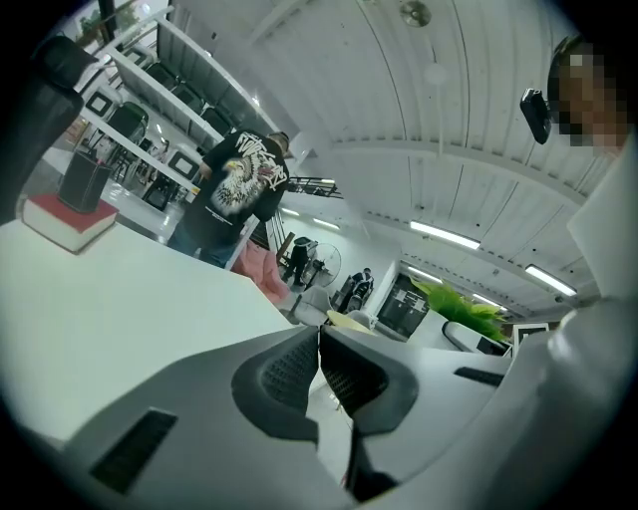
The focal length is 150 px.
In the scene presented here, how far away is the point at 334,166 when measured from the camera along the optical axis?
8.604 ft

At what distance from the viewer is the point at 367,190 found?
3.086 m

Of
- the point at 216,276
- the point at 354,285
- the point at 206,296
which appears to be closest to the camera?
the point at 206,296

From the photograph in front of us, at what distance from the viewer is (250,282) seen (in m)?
0.725

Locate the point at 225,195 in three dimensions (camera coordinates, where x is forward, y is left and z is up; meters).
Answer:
(0.722, 0.507, 0.300)

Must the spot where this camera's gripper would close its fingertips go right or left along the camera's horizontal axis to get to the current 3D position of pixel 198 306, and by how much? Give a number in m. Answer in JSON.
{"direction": "left", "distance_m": 0.309}

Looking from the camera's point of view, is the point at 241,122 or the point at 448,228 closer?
the point at 241,122

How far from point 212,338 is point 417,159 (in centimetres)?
261.2

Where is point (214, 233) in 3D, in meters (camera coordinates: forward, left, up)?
(0.764, 0.595, 0.098)

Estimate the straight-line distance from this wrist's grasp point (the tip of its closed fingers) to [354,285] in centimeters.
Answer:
354.5

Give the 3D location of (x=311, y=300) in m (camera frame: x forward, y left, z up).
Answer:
(1.975, 0.099, -0.670)

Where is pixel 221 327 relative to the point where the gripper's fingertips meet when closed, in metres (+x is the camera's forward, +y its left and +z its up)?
(0.187, 0.236, -0.127)

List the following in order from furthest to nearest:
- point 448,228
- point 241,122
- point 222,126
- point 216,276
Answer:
point 448,228, point 241,122, point 222,126, point 216,276

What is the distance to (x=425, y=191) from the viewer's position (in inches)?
83.59

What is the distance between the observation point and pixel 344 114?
1.667m

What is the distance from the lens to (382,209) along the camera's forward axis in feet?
11.168

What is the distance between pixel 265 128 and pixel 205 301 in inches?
62.44

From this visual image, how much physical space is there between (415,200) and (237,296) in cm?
307.3

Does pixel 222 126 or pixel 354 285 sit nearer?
pixel 222 126

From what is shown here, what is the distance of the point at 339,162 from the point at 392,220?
1.932 m

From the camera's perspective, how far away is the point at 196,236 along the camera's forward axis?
724mm

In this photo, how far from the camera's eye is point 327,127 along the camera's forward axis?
204.8 cm

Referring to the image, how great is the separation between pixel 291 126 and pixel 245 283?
2678 millimetres

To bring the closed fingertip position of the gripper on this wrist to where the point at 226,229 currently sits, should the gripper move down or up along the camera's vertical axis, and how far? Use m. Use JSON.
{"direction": "up", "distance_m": 0.177}

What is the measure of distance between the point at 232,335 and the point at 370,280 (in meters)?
3.549

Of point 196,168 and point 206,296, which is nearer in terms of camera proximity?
point 206,296

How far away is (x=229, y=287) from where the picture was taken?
525 millimetres
